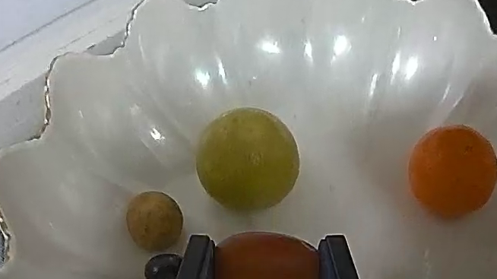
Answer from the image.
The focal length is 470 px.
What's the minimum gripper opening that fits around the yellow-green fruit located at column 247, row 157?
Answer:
4.8 centimetres.
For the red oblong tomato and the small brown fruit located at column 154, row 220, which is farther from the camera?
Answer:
The small brown fruit.
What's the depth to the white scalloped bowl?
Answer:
25.5 centimetres.
